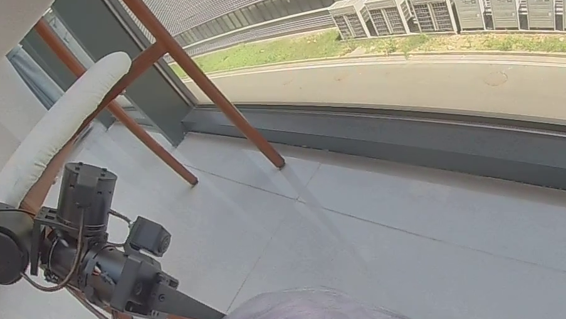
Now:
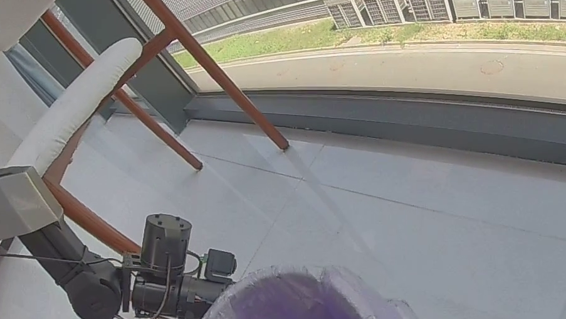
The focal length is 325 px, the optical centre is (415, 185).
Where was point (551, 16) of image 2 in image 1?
[556, 27]
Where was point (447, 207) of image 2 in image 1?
[448, 234]
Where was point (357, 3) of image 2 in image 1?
[362, 14]
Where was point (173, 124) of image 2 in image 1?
[170, 135]
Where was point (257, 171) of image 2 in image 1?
[254, 188]
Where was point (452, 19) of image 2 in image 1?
[456, 30]
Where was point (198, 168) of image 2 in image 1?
[193, 183]
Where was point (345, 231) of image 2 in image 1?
[341, 255]
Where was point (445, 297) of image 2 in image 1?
out of view
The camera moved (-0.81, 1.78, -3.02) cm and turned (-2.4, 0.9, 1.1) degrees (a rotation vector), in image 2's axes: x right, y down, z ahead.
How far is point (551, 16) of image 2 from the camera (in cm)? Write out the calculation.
In image 1: (556, 27)
Lens distortion: too large to triangulate
Depth by eye: about 41.3 cm
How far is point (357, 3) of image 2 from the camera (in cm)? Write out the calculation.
In image 1: (362, 14)
Lens distortion: too large to triangulate
Depth by eye: about 53.1 cm
